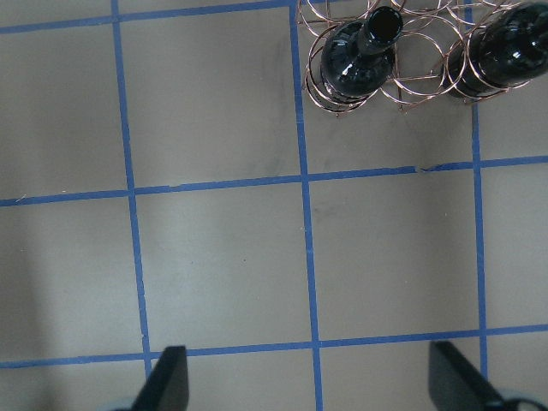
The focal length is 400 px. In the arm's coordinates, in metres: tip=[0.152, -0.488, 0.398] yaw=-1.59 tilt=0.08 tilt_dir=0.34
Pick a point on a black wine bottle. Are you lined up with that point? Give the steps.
Black wine bottle: pixel (356, 64)
Going straight down, the gripper lands at: (294, 242)
Gap right in the picture ≈ 0.059 m
Gap up in the picture ≈ 0.182 m
Picture right, in the arm's axes = (cos(yaw), sin(yaw)) = (cos(-1.59), sin(-1.59)) = (-0.019, -1.000)
Picture up, in the arm's axes = (-sin(yaw), cos(yaw)) = (1.000, -0.019)
Move = gap right · picture right + gap up · picture up = 0.059 · (-0.019, -1.000) + 0.182 · (1.000, -0.019) = (0.181, -0.062) m
New position = tip + move = (0.152, -0.488) + (0.181, -0.062) = (0.333, -0.550) m
Distance to move = √(0.181² + (-0.062)²) = 0.191 m
Lined up (within 0.02 m)? 0.191 ≥ 0.02, so no
